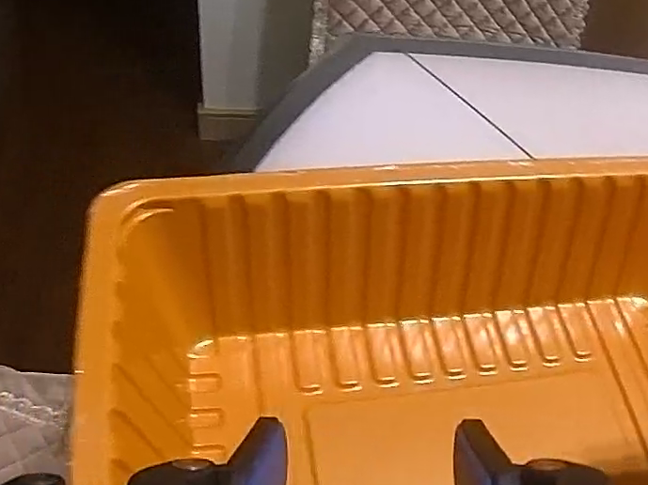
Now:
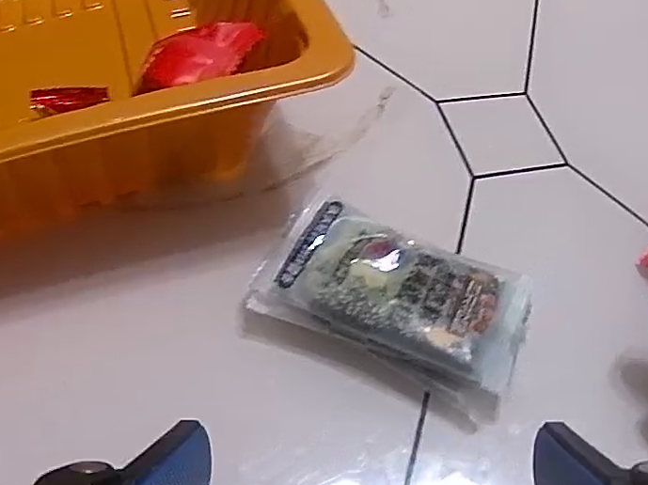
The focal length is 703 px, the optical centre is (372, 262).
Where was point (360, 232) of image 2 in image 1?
out of view
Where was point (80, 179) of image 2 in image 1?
out of view
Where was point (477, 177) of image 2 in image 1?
out of view
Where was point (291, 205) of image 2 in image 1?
out of view
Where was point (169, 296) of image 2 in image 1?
out of view
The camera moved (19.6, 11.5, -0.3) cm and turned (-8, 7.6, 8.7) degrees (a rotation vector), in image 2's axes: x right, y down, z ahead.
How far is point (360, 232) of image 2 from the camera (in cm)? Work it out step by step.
Same point in image 1: out of view, so can't triangulate
Estimated depth ≈ 22.8 cm
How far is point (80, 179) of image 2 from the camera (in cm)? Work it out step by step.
Same point in image 1: out of view, so can't triangulate
Estimated depth ≈ 22.4 cm
